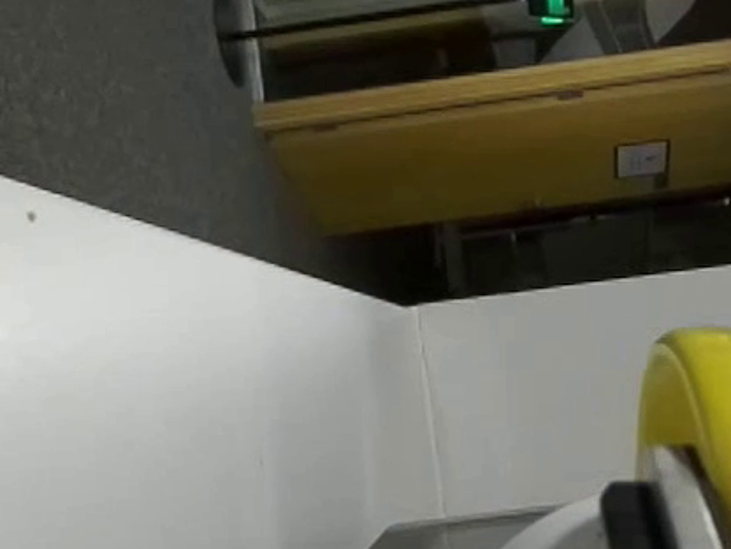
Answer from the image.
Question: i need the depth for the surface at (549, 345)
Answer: Roughly 156.9 cm from the viewpoint.

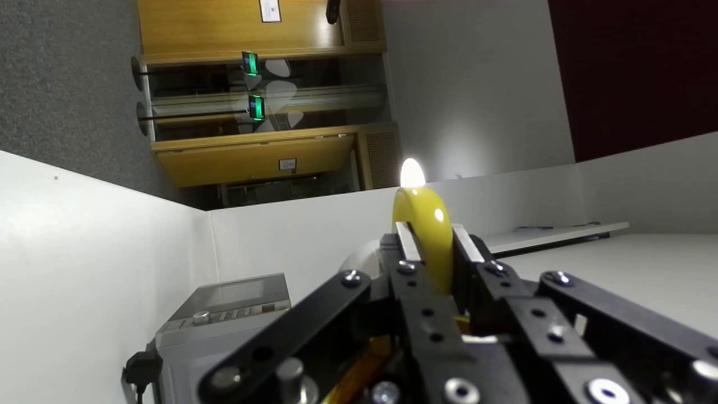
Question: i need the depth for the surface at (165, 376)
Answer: Roughly 64.9 cm from the viewpoint.

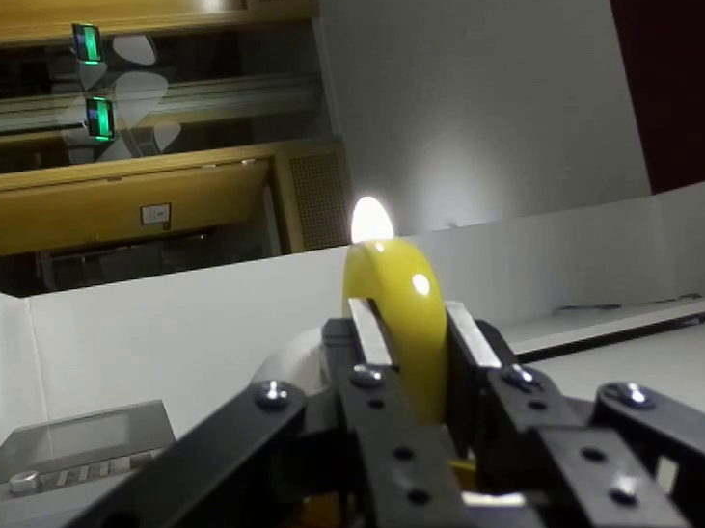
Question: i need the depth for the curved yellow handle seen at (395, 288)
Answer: Roughly 16.1 cm from the viewpoint.

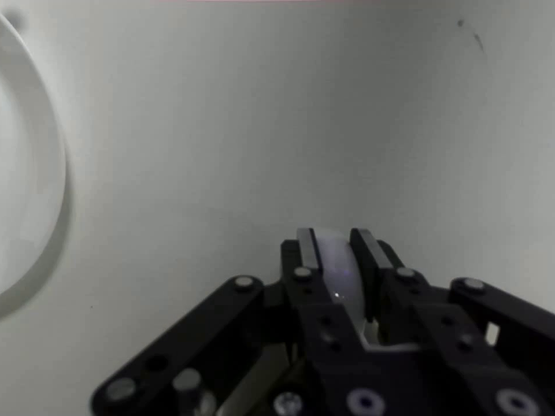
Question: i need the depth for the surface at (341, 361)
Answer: Roughly 8.2 cm from the viewpoint.

